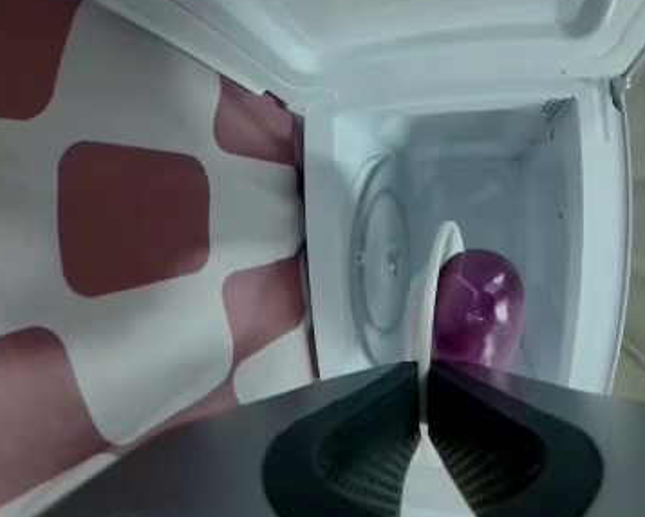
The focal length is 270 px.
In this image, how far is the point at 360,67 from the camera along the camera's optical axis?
13.5 centimetres

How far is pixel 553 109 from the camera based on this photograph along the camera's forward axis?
5.07 inches

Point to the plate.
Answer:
(443,255)

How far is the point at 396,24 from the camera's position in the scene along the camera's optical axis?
0.349 feet

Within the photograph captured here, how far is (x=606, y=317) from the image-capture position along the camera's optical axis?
11.6cm

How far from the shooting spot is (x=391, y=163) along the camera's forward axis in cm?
29.1

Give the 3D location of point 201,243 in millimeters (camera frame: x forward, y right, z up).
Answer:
(169, -73, 8)

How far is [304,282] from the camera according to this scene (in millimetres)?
251

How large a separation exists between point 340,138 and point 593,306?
0.225 metres

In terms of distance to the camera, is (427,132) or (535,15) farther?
(427,132)

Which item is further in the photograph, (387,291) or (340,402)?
(387,291)

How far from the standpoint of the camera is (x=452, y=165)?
371 millimetres

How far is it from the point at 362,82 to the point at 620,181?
182 mm

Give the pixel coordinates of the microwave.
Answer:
(555,188)

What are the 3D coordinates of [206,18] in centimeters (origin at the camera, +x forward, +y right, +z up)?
(10.3, -6.3, 10.6)

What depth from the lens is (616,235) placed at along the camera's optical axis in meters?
0.105

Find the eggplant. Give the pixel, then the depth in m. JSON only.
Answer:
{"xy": [479, 310], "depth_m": 0.097}

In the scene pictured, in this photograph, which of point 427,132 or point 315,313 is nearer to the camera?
point 315,313

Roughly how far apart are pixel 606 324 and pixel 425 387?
0.472 ft

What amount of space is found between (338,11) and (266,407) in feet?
0.546
